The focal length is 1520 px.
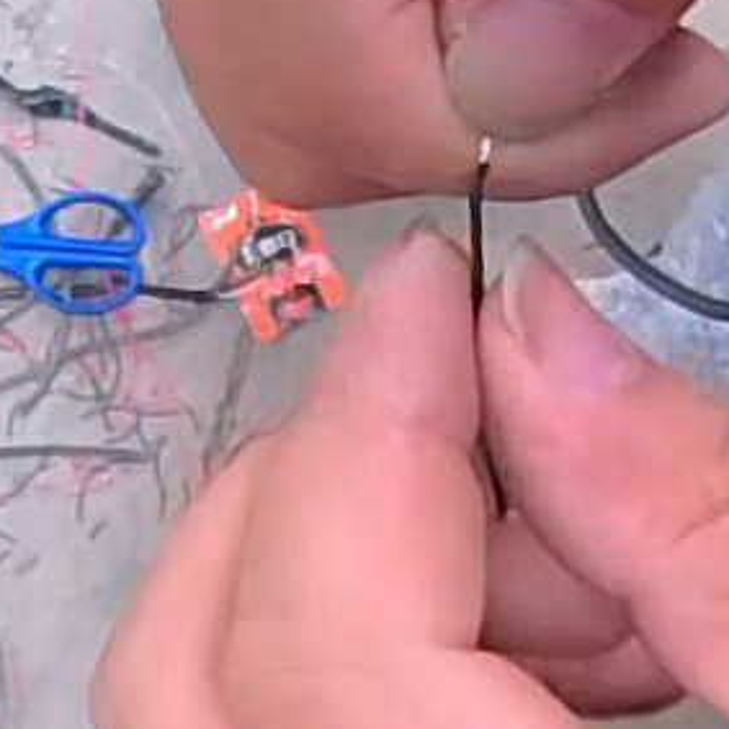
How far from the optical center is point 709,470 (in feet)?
0.44

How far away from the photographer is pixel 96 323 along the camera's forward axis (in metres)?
0.73

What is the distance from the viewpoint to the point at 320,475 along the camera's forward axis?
124 millimetres

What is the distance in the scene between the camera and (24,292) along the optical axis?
73.0 centimetres

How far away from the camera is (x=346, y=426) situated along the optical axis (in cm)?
12.6

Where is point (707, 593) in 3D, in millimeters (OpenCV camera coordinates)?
(28, 18, 133)

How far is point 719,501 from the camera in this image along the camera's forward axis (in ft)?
0.44

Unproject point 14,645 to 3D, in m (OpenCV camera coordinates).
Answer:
(-0.164, 0.131, 0.713)

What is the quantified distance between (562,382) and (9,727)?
625 millimetres

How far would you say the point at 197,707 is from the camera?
128 mm

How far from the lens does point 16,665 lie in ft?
2.34

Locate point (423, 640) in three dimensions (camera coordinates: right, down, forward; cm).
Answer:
(0.4, 2.0, 11.7)

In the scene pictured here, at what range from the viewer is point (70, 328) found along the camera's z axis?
2.403ft
